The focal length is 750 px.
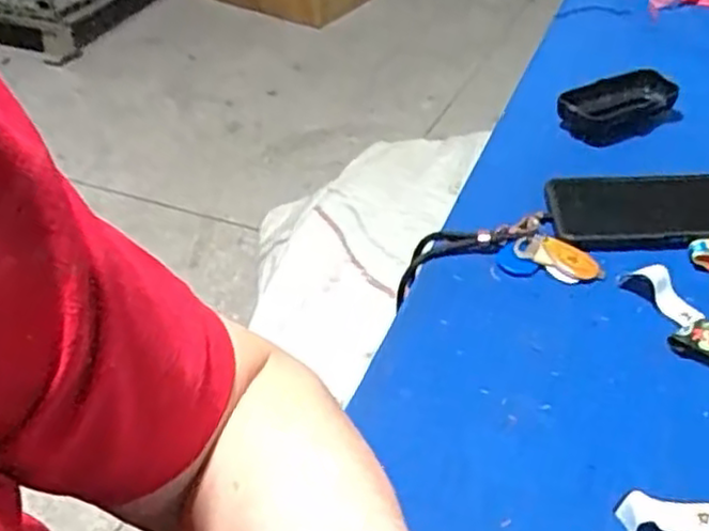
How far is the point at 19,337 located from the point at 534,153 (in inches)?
19.87

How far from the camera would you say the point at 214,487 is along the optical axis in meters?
0.333

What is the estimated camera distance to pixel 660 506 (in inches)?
14.45

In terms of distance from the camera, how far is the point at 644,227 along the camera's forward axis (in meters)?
0.535

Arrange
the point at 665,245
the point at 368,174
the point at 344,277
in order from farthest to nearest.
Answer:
the point at 368,174 → the point at 344,277 → the point at 665,245

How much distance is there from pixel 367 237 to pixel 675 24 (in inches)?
21.91

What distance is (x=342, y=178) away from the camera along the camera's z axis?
1439mm

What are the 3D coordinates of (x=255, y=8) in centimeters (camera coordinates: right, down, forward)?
(-33.1, -87.8, 270.6)

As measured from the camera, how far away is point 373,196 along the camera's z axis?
4.520ft

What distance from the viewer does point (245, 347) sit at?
392 millimetres

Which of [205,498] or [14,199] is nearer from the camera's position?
[14,199]

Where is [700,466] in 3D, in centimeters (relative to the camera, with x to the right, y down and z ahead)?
(19.0, 11.0, 38.9)

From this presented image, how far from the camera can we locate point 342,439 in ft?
1.120

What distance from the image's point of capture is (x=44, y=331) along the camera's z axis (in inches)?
10.64

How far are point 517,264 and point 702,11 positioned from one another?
1.671 ft

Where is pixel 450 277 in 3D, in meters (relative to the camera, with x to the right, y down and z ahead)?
(0.068, 0.009, 0.523)

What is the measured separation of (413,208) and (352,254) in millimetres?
172

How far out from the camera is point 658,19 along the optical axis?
2.736 feet

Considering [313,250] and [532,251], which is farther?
[313,250]

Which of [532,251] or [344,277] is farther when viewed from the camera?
[344,277]

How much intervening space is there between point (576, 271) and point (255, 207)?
66.41 inches

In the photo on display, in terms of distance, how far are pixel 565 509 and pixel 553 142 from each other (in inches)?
14.59

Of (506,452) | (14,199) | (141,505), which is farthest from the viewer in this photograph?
(506,452)
